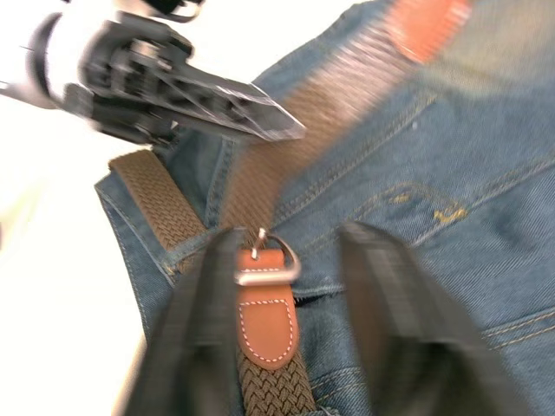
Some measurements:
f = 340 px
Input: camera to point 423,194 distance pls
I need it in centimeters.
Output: It's about 22.6 centimeters away.
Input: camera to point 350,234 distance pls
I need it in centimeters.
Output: It's about 8.2 centimeters away.
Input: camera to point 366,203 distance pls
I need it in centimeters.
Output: It's about 23.2 centimeters away.
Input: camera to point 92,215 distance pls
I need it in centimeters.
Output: It's about 31.9 centimeters away.
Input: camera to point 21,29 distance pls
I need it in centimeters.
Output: It's about 17.0 centimeters away.
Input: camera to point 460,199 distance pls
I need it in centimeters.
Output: It's about 21.8 centimeters away.
